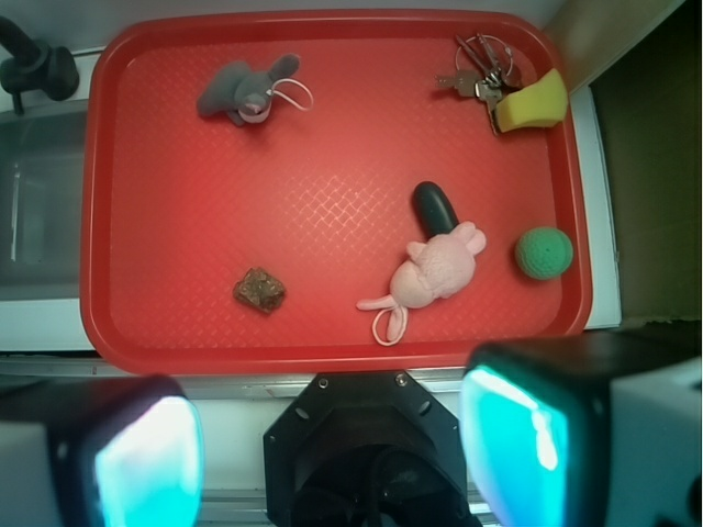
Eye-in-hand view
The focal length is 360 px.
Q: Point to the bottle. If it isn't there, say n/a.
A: n/a
Q: Quick one: depth of the brown rock? Measure in centimetres. No need to be exact. Tell me briefly. If it isn't there, say n/a.
A: Around 28 cm.
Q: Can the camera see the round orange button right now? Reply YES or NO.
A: NO.
Q: Looking at this photo, what's the depth of the spot at <102, 280>? Measure in centimetres. No need to be exact. Tell me briefly.
A: Its depth is about 29 cm.
Q: The spot at <280, 80> is how far from the red tray seen at <328, 164>? Measure in centimetres. No need to be exact. Tell me briefly. If it isn't there, say n/a.
A: Around 8 cm.
Q: Where in the image can you see the yellow sponge? If it isn't there, say n/a.
A: <534, 102>
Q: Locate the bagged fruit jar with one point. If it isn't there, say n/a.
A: n/a
Q: From the camera, how far is the pink plush animal? Measure in centimetres. No need to be exact. Tell me briefly. If it isn't there, say n/a.
A: The pink plush animal sits about 27 cm away.
